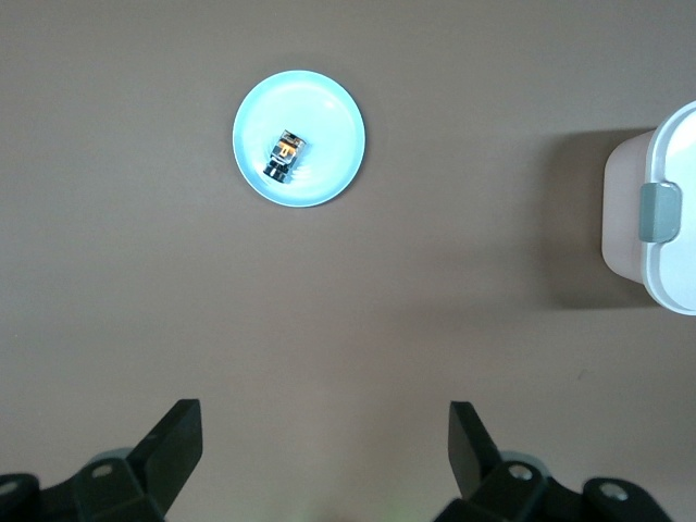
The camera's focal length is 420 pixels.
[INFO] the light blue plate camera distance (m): 0.594
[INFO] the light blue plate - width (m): 0.186
